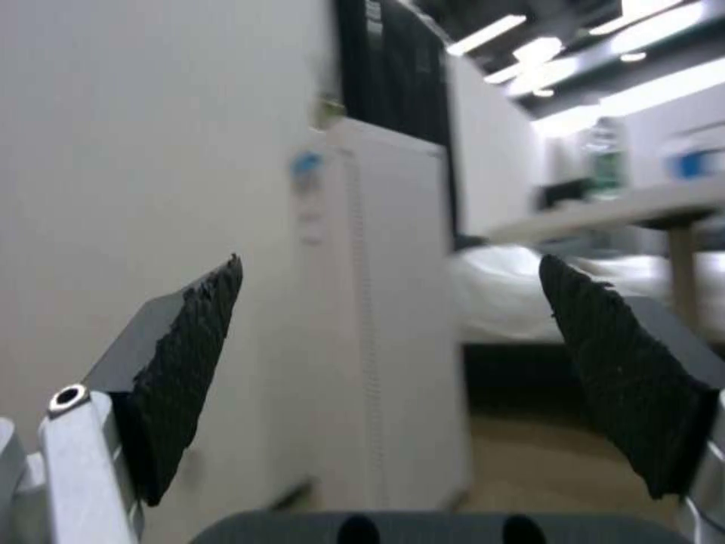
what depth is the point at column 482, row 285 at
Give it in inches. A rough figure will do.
It's 81 in away.
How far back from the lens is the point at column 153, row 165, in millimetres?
1204 mm, roughly.
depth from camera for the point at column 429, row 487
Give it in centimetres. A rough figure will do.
The camera is 121 cm from the point at column 429, row 487.
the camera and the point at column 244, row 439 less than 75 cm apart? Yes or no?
No
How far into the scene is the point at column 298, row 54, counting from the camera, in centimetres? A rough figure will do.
That's 175 cm.
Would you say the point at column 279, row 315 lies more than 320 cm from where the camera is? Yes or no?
No
